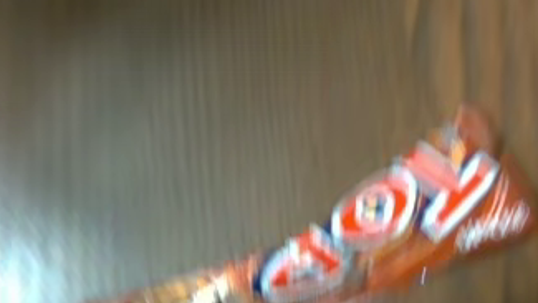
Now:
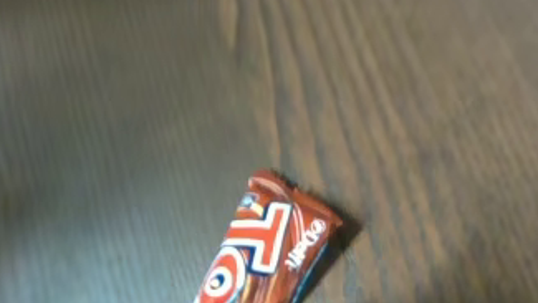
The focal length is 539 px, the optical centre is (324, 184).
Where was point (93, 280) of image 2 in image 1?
[161, 109]
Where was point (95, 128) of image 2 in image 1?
out of view
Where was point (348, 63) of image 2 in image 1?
out of view
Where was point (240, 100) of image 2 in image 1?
out of view
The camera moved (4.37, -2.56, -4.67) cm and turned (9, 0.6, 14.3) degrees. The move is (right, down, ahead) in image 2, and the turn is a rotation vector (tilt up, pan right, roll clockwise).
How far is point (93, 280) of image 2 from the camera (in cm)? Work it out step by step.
In image 1: (161, 109)
Lens distortion: small
Corrected for the turn = (161, 109) rotated by (-9, -0.6, -14.3) degrees = (152, 236)
Shift in x = 152 - 93 = 59 px
Pixels from centre = 152 - 324 = -172 px
Depth = (focal length × move right - pixels from centre × move ahead) / shift = (539 × 4.37 - (-172) × (-4.67)) / 59 = (2355.43 - 803.24) / 59 = 1552.19 / 59 = 26.3 cm
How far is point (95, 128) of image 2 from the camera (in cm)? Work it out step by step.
In image 1: out of view, so can't triangulate
Depth by eye ≈ 27.7 cm
